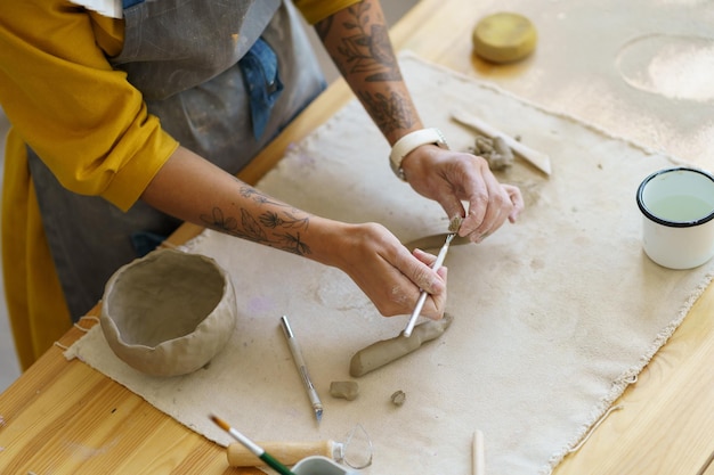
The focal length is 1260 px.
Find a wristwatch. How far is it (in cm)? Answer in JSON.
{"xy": [412, 145], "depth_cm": 131.0}
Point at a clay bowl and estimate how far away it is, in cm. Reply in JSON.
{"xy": [168, 312], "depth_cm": 125.8}
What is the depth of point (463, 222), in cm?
122.4
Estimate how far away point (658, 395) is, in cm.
112.8
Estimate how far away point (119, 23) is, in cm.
118.6
